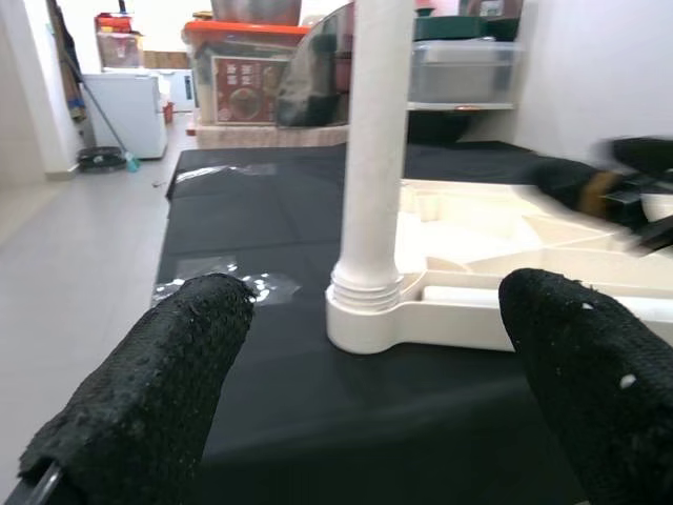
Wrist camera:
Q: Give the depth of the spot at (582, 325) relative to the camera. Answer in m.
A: 0.07
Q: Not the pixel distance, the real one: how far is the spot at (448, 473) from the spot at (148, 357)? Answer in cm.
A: 25
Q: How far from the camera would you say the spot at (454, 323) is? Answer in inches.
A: 12
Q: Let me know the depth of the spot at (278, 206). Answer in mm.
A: 614
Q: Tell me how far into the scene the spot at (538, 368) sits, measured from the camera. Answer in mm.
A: 85
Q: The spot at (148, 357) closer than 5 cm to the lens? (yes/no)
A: no
